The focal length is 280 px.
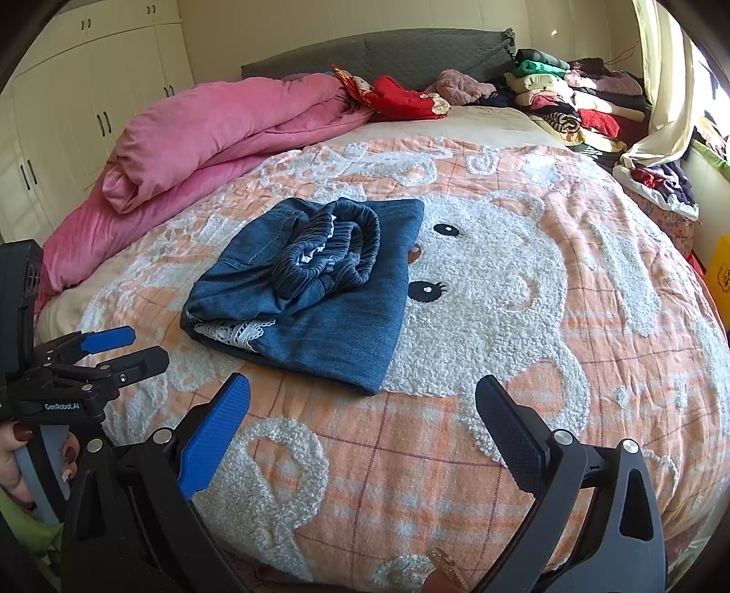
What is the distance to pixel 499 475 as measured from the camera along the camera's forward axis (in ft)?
0.425

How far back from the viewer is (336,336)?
193 mm

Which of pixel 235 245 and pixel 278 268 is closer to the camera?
pixel 278 268

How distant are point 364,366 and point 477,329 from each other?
0.092 metres

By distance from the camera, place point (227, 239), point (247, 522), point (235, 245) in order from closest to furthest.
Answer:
point (247, 522)
point (235, 245)
point (227, 239)

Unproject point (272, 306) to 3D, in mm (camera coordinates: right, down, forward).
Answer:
(-66, 4, 200)

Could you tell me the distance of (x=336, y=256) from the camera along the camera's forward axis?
226mm

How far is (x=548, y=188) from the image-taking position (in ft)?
1.193

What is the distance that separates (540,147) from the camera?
0.496 metres

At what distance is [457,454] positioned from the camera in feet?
0.475

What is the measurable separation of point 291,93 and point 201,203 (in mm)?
459

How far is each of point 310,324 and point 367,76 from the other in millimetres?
2102

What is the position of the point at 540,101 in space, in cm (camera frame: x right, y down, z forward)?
(96.4, -107.7, 99.6)

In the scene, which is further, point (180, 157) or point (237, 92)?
point (237, 92)

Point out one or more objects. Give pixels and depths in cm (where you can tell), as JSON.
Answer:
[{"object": "mauve fluffy garment", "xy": [461, 84], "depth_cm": 118.5}, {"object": "grey headboard", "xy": [410, 55]}, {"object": "pink quilt", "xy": [218, 132], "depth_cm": 48.9}, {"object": "orange checked bedspread", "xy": [457, 456], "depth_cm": 14.4}]

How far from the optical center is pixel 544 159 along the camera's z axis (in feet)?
1.497

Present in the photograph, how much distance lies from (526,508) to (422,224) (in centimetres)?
29.8

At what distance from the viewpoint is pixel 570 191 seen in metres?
0.346
